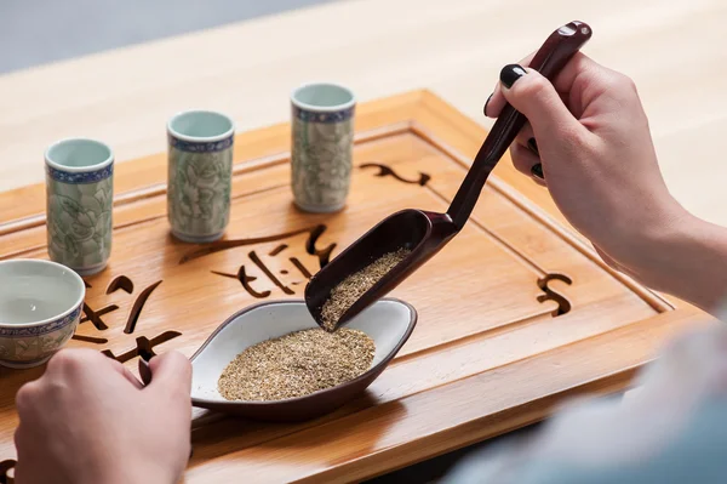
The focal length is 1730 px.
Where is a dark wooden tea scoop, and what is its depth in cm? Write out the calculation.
Pixel: (434, 223)
Opposite edges: (320, 325), (589, 27)
Size in the image = √((589 − 320)² + (325 − 27)²) = 401 px
Actual size ≈ 17.0 cm
Depth = focal length × actual size / size in the image = 1730 × 17.0 / 401 = 73.3 cm
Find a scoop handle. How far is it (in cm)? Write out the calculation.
Pixel: (515, 118)
Opposite edges: (450, 217), (578, 21)
Size in the image = √((578 − 450)² + (217 − 21)²) = 234 px
Actual size ≈ 9.9 cm
Depth = focal length × actual size / size in the image = 1730 × 9.9 / 234 = 73.2 cm
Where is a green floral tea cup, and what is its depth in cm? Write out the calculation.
Pixel: (80, 204)
Opposite edges: (78, 138), (81, 274)
Size in the image = √((81 − 78)² + (274 − 138)²) = 136 px
Actual size ≈ 6.1 cm
Depth = focal length × actual size / size in the image = 1730 × 6.1 / 136 = 77.6 cm
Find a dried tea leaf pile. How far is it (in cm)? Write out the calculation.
Pixel: (297, 365)
Opposite edges: (217, 385), (375, 347)
Size in the image = √((375 − 217)² + (385 − 347)²) = 163 px
Actual size ≈ 6.7 cm
Depth = focal length × actual size / size in the image = 1730 × 6.7 / 163 = 71.1 cm
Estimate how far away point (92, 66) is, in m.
1.02
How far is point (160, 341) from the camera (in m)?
0.74
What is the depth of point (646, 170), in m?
0.70
